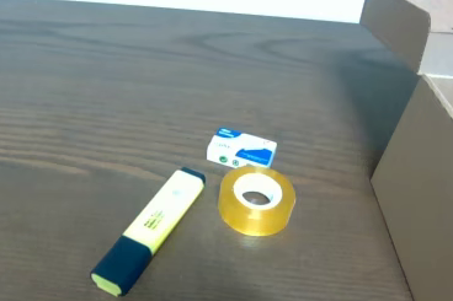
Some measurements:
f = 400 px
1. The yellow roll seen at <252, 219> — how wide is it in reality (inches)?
2.1 inches
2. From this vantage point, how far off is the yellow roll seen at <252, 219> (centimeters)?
28.1 centimeters
